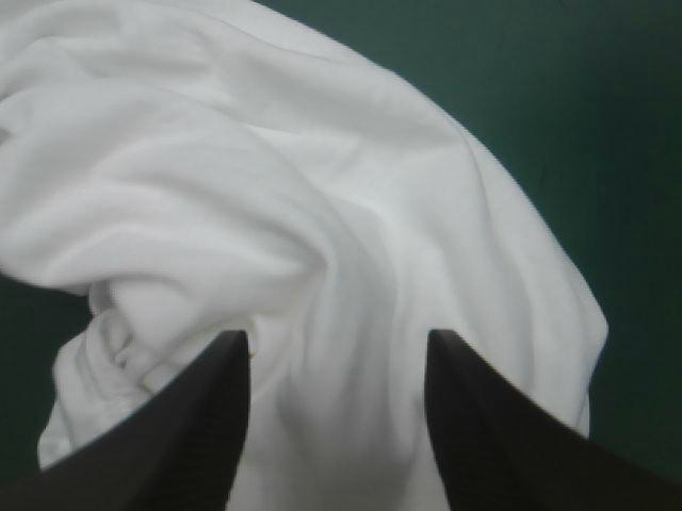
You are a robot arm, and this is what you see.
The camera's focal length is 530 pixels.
Q: Farther one, pixel (234, 363) or pixel (667, 79)?
A: pixel (667, 79)
Q: From where this photo was taken, how far away is pixel (90, 395)? Give it in cm.
A: 18.3 centimetres
Q: How far does pixel (667, 79) sit from pixel (679, 45)? Give it in cm.
A: 1.4 centimetres
Q: Range to pixel (431, 376)? Give it in cm.
A: 11.3 centimetres
Q: How far away from the viewer does pixel (679, 45) sit? Give it in cm.
A: 20.4 centimetres
Q: Measure the straight-line distance from pixel (234, 363) to pixel (431, 376). Give it in cm.
A: 4.2 centimetres
Q: Work out how far pixel (406, 56) is from the camera's viewpoint. Give it in cm.
A: 19.8 centimetres
Q: From the camera, how far is pixel (643, 79)? Give it in cm.
A: 20.4 centimetres
